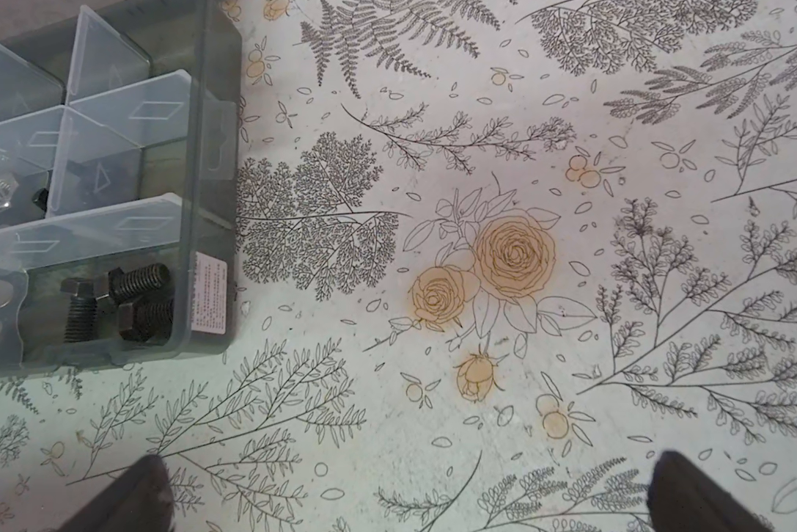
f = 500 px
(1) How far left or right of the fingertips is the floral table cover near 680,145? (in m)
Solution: Right by 0.131m.
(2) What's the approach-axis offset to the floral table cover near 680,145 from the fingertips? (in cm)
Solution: 15.9cm.
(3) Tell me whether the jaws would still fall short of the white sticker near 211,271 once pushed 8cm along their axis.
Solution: Yep.
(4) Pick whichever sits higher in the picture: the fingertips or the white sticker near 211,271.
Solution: The white sticker near 211,271.
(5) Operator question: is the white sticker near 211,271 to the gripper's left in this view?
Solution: Yep.
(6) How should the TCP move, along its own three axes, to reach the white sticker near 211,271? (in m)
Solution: Left by 0.098m, down by 0.054m and forward by 0.147m.
